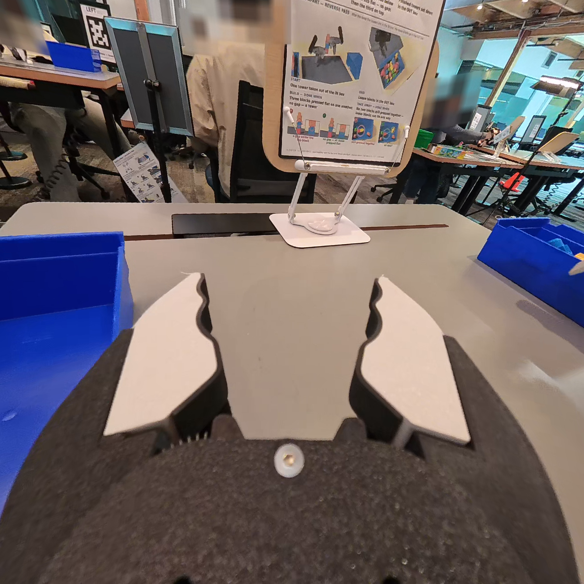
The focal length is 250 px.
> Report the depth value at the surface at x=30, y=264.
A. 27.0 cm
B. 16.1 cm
A
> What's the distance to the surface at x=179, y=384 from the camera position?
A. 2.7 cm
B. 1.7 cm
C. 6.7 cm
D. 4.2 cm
C
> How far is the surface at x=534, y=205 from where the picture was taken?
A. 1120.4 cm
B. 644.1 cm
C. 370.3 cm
C
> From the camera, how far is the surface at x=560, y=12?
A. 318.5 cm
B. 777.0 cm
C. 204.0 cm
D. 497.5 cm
D
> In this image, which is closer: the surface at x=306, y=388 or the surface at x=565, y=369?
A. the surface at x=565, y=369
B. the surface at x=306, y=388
B
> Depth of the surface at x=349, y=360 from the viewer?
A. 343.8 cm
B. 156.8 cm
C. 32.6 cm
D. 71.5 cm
C
